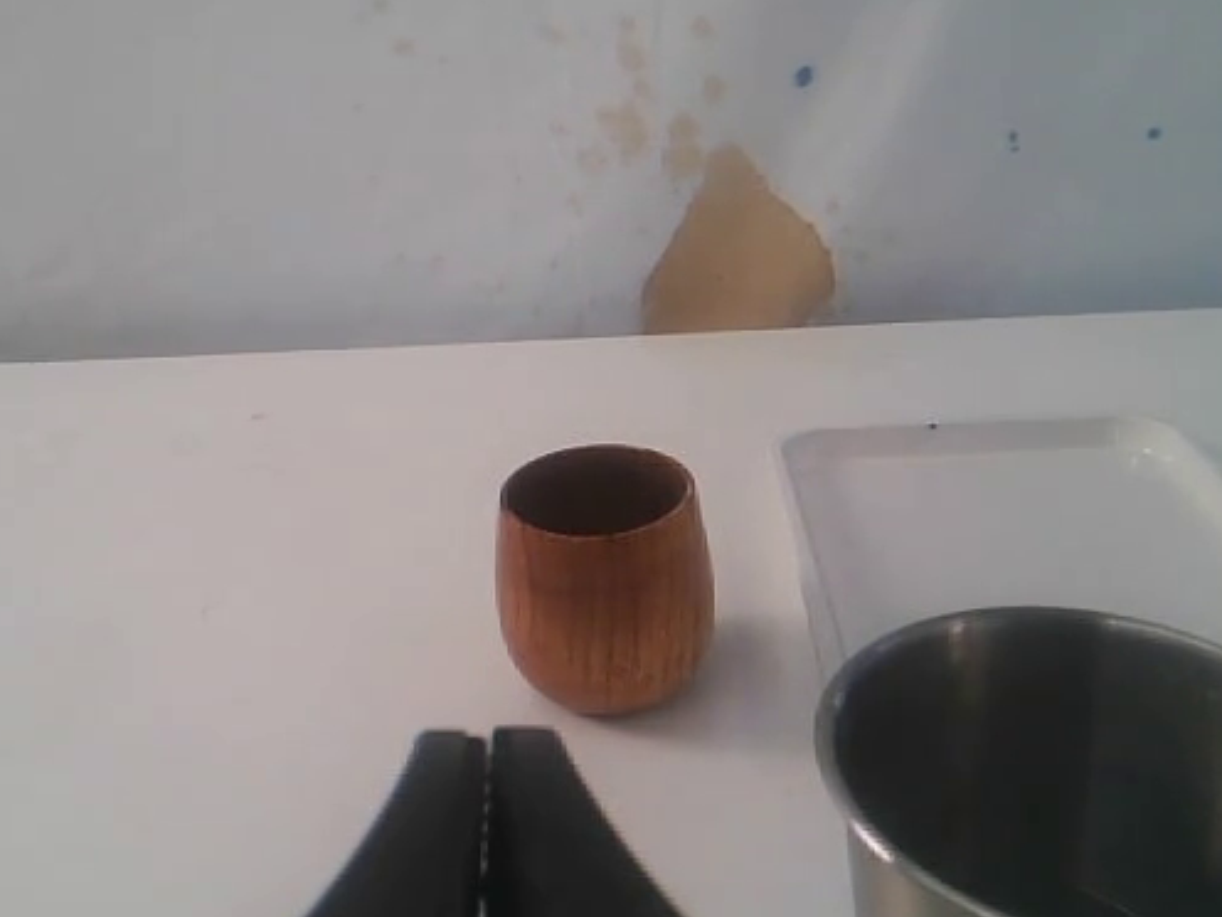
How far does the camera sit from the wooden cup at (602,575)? It's roughly 38.2 cm from the lens.
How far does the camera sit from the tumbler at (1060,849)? It's roughly 28.1 cm from the lens.
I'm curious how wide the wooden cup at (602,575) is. Best guess: 7.1 cm.
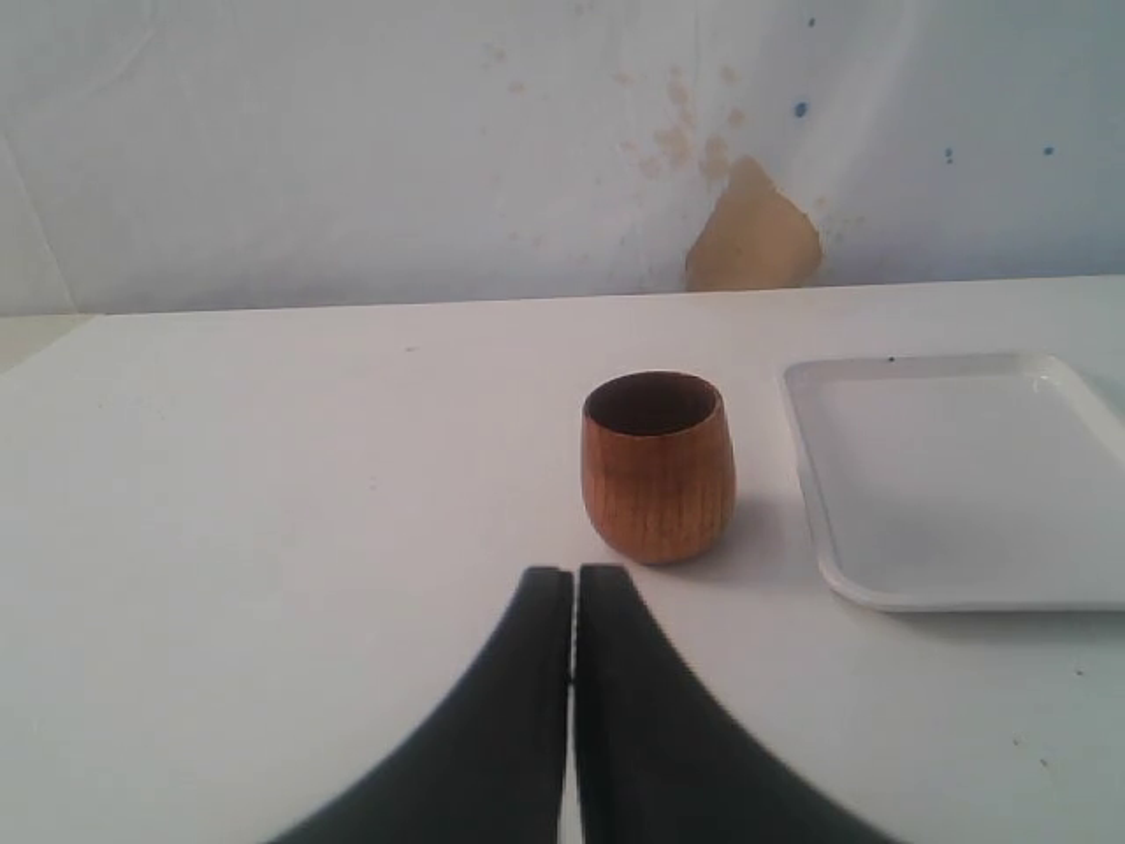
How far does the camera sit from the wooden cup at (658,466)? It's roughly 39.0 cm from the lens.
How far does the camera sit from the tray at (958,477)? It's roughly 45.6 cm from the lens.
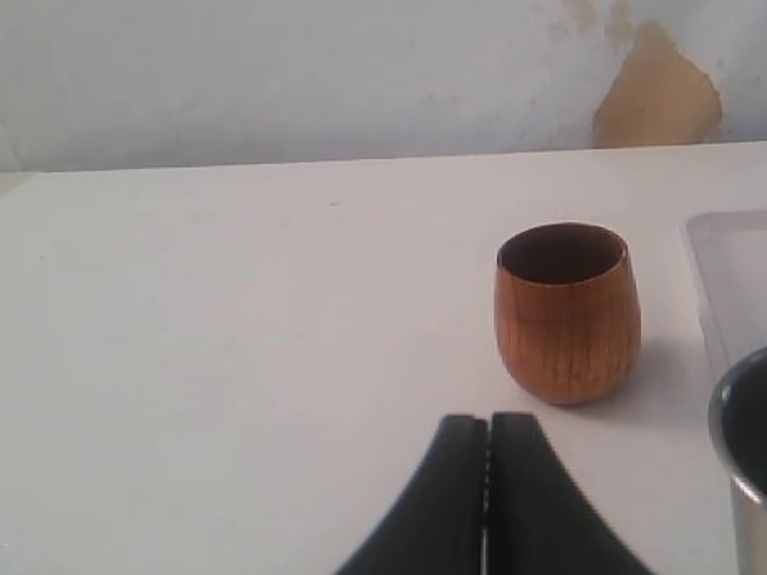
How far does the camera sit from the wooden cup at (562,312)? It's roughly 38.2 cm from the lens.
